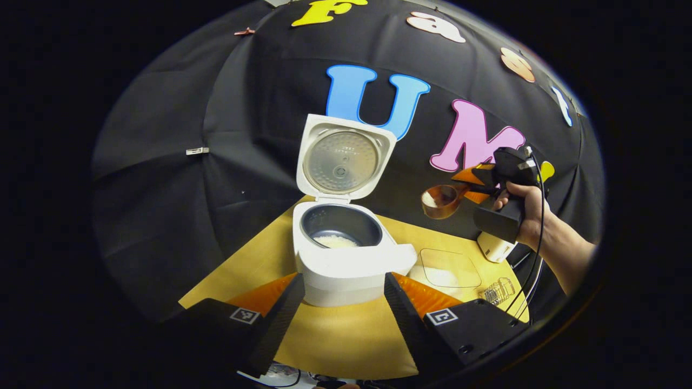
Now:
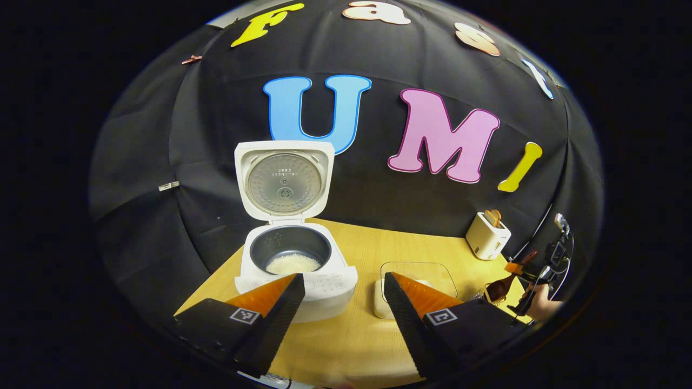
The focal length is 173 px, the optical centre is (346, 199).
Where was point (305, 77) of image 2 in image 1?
[372, 70]
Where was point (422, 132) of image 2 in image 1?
[463, 138]
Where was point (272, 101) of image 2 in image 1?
[334, 85]
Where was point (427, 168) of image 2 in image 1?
[461, 170]
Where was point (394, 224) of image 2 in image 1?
[420, 219]
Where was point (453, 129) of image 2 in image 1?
[488, 140]
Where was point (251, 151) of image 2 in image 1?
[323, 123]
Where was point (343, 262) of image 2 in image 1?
[392, 242]
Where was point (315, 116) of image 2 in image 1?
[372, 106]
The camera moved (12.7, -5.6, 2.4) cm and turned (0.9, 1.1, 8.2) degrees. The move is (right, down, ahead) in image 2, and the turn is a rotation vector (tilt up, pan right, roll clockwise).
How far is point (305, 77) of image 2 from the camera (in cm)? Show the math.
In image 1: (372, 70)
Lens distortion: too large to triangulate
Depth by eye: about 37.9 cm
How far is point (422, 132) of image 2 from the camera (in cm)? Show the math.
In image 1: (463, 138)
Lens distortion: too large to triangulate
Depth by eye: about 43.9 cm
